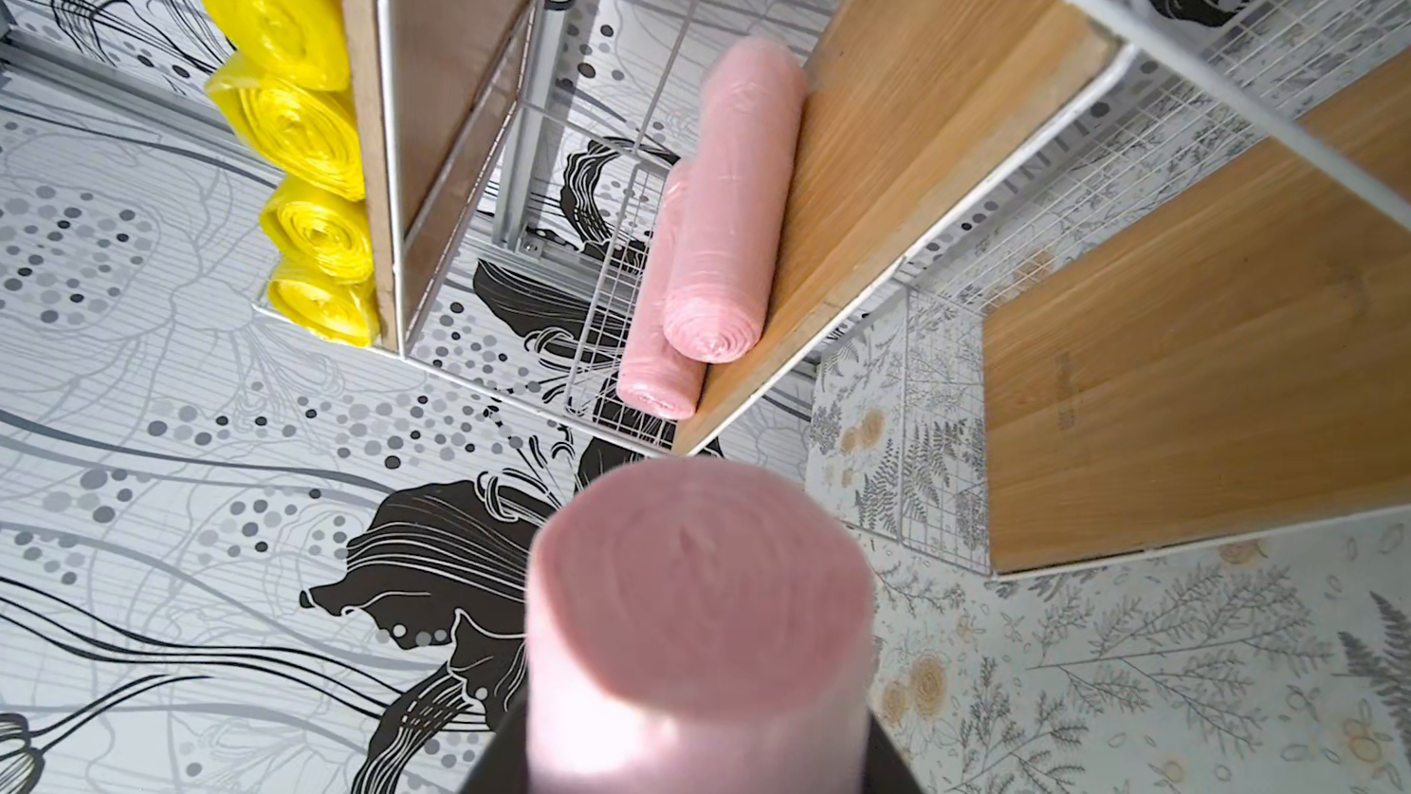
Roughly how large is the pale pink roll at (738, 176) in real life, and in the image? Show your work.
Real size ≈ 16.0 cm
Edge pixels: (706, 361), (763, 39)
Apparent size = sqrt((763 - 706)^2 + (361 - 39)^2) = 327 px
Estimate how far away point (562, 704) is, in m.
0.07
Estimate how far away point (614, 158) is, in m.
0.65
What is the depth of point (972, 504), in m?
0.48
